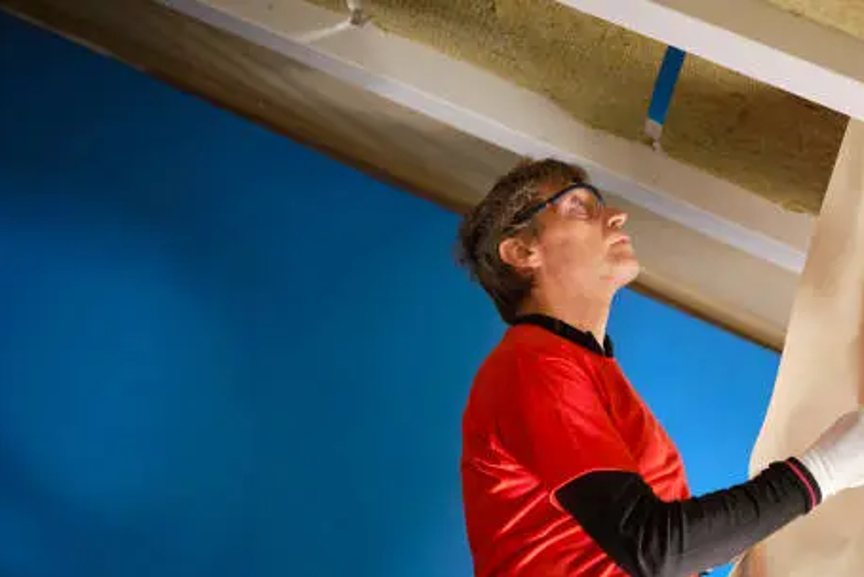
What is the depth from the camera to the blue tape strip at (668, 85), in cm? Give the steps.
Edges: (677, 48), (653, 121)
Physical size parallel to the image plane ≈ 10.5 cm
Size in pixels = sqrt((677 - 653)^2 + (121 - 48)^2) = 77 px
Focal length ≈ 1060 px
Depth = focal length * physical size / size in pixels = 1060 * 10.5 / 77 = 144.5 cm
